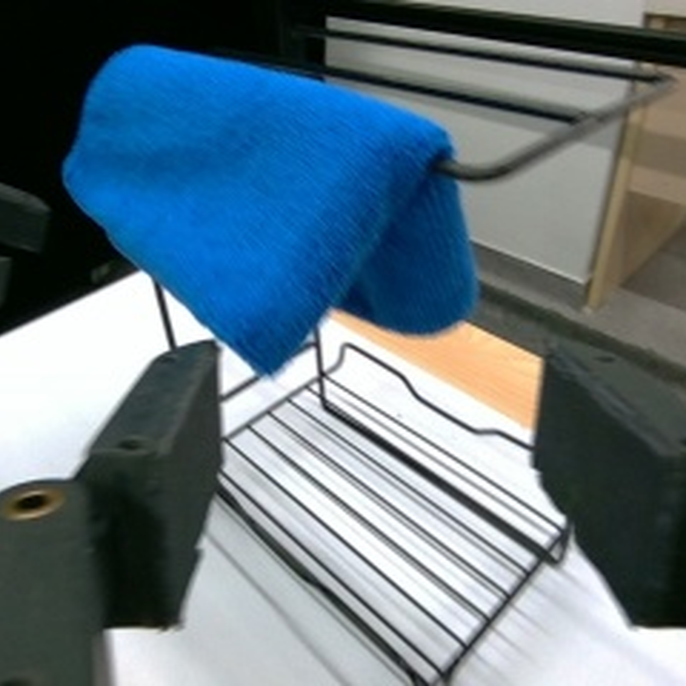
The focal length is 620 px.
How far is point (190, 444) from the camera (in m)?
0.081
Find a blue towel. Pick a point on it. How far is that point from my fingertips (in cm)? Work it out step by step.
Where the fingertips would meet: pixel (373, 378), depth ≈ 11.2 cm
Blue towel: pixel (252, 178), depth ≈ 17.0 cm
Forward = object depth − fingertip depth = 17.0 − 11.2 = 5.8 cm
Right of the fingertips ≈ -2.8 cm
Down from the fingertips ≈ -5.1 cm
Total distance = √(forward² + right² + down²) = √(5.8² + (-2.8)² + (-5.1)²) = 8.2 cm
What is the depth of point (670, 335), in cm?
146.5
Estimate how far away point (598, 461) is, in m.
0.082
